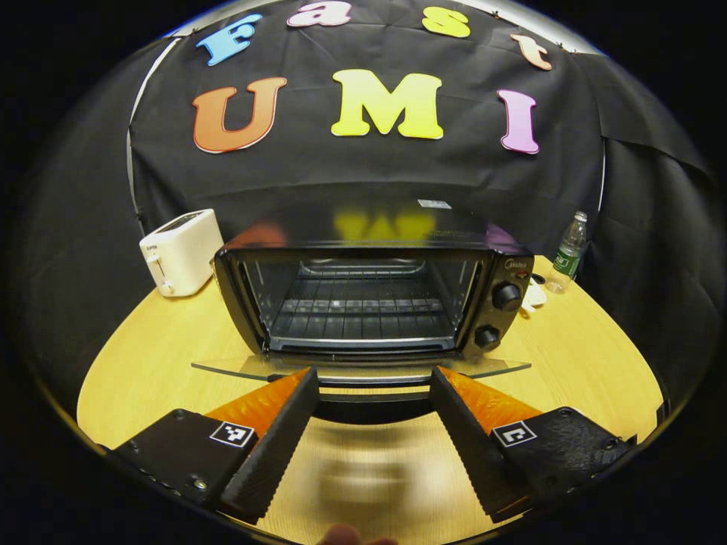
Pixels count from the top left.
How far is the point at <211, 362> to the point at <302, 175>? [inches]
About 21.3 inches apart.

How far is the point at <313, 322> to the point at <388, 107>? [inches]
About 25.1 inches apart.

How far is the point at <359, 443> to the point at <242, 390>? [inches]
About 6.3 inches apart.

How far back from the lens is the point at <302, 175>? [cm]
I'd estimate 59.0 centimeters.

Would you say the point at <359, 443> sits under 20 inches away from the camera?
yep

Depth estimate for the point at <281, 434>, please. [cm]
Maybe 7.6 centimeters.

